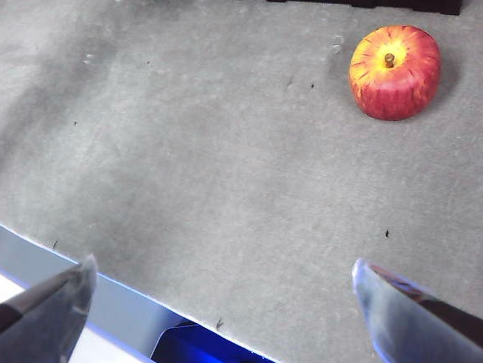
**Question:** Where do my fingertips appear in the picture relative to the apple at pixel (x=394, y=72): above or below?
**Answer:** below

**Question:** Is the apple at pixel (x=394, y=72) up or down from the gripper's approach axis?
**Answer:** up

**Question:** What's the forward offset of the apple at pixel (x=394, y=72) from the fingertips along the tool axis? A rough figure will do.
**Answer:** about 19 cm

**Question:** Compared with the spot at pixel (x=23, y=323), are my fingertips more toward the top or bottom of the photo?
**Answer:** top

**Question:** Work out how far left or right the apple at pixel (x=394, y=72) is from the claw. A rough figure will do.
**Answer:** right 13 cm

